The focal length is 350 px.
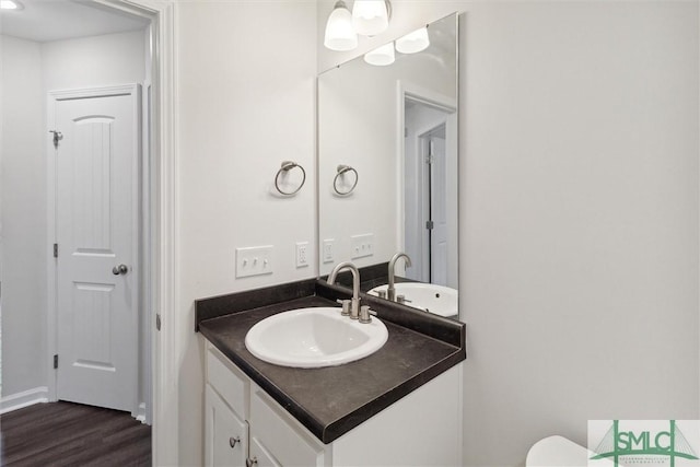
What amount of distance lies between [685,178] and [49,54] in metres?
3.34

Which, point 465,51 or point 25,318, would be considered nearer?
point 465,51

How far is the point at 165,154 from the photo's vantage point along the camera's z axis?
1292mm

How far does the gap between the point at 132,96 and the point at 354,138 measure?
5.14 feet

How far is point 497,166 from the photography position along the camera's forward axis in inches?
42.3

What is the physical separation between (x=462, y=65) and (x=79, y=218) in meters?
2.50

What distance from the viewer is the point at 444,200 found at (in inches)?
48.2

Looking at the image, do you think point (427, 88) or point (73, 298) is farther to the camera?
point (73, 298)

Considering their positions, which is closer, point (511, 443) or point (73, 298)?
point (511, 443)

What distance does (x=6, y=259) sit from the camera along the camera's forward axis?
230cm

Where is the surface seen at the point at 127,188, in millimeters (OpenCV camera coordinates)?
(-1408, -284, 2225)

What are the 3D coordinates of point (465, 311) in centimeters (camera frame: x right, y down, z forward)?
(38, 26, 117)

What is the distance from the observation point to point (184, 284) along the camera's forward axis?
136 cm

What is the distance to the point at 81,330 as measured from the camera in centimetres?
239

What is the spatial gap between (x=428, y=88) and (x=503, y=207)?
52cm

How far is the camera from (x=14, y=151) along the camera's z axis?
7.51 feet

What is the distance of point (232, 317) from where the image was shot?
144cm

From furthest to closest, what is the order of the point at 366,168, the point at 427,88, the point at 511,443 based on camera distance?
the point at 366,168 > the point at 427,88 > the point at 511,443

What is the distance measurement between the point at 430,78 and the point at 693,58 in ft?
2.27

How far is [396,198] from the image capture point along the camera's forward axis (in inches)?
56.3

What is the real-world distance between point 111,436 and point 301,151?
6.54ft

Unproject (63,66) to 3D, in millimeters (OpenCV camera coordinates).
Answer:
(-1900, -1112, 2336)

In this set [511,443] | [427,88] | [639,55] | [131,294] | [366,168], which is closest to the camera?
[639,55]
